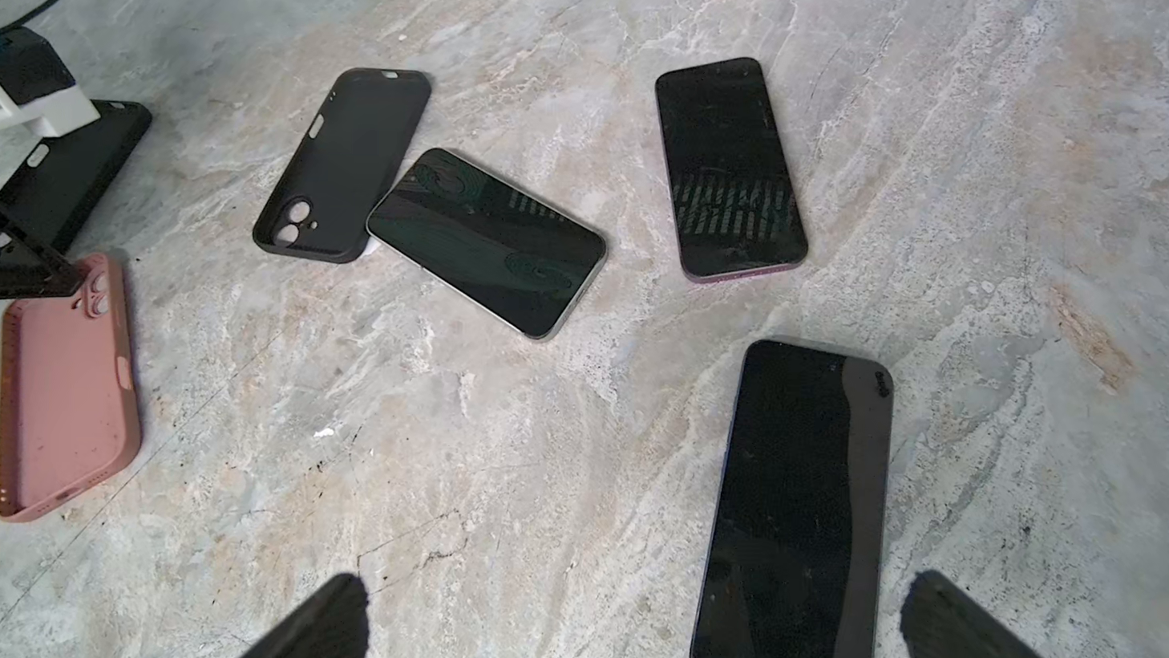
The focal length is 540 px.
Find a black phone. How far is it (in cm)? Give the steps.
Location: (782, 647)
Endpoints: (715, 523), (879, 553)
Size in pixels = sqrt((879 - 715)^2 + (553 - 523)^2) = 167 px
Physical size: about 6.9 cm
Depth = focal length * physical size / size in pixels = 540 * 6.9 / 167 = 22.3 cm
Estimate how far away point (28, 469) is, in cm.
31.1
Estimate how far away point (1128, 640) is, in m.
0.214
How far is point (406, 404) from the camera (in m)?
0.298
